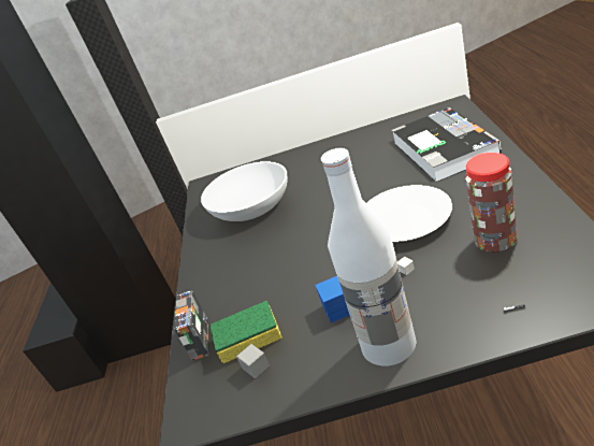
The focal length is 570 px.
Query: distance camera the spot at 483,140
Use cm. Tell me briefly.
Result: Maybe 108.1cm.
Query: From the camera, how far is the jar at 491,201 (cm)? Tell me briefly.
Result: The depth is 81.0cm.
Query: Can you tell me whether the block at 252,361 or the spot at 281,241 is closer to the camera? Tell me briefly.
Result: The block at 252,361, I think.
